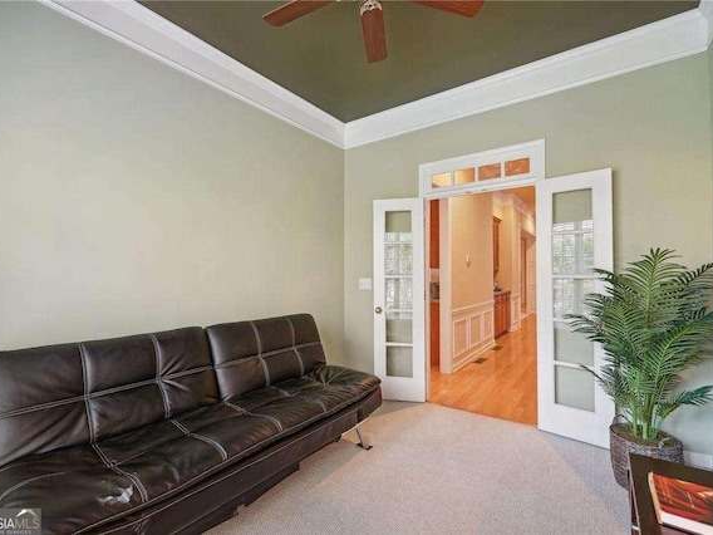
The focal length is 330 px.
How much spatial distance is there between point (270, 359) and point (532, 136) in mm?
2879

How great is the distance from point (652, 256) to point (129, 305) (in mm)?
3424

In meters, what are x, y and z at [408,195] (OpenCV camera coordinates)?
(0.57, -0.78, 3.58)

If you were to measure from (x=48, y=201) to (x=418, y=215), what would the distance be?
2864mm

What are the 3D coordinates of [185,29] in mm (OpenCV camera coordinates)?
(-1233, -1717, 2431)

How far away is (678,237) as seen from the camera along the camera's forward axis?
2.29 metres

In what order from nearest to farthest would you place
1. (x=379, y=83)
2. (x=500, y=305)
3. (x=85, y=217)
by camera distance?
(x=85, y=217) < (x=379, y=83) < (x=500, y=305)

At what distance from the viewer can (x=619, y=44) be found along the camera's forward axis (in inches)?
97.6

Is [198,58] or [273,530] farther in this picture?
[198,58]

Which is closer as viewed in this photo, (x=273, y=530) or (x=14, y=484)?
(x=14, y=484)

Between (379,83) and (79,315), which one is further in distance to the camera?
(379,83)

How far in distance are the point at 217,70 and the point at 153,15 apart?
51 centimetres

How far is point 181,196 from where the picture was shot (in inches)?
98.5

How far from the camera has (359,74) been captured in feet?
9.71

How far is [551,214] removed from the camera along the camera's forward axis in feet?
8.96

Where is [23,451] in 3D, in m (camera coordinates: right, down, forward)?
(-1.46, 0.81, 1.49)

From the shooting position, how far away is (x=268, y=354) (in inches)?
102

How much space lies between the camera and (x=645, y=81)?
95.0 inches

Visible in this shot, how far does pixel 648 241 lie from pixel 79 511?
136 inches

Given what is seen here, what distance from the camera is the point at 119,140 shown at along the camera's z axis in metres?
2.19

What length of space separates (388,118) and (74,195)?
2.86 metres

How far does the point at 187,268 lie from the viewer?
254 centimetres

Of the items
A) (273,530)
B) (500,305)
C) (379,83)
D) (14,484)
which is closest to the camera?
(14,484)
